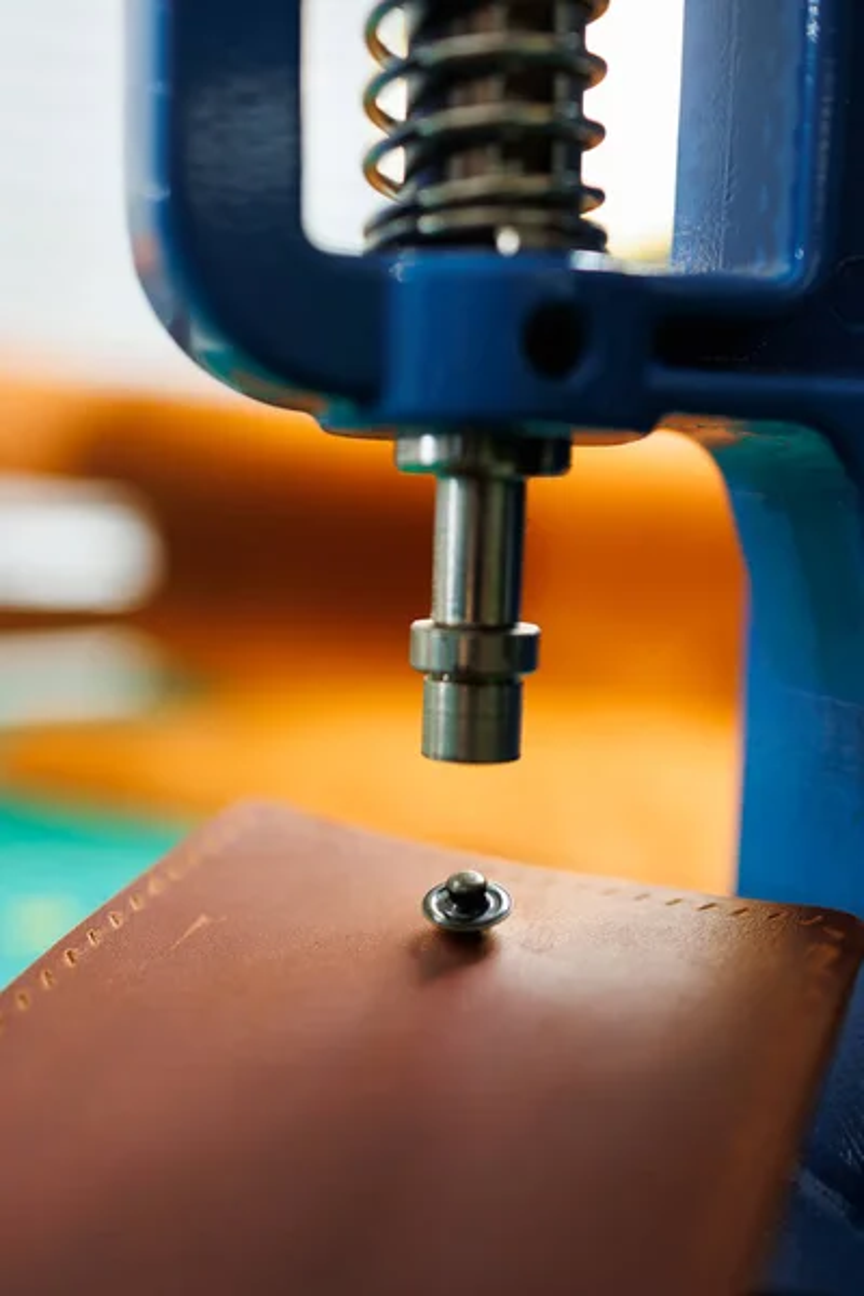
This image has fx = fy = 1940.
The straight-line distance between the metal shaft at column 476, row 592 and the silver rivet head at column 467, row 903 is 2.2 in.
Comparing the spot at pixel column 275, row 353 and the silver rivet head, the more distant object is the silver rivet head.
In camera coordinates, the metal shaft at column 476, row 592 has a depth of 8.5 in.
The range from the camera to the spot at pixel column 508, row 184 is 8.2 in.
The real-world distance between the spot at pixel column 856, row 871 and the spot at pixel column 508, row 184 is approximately 3.9 in.
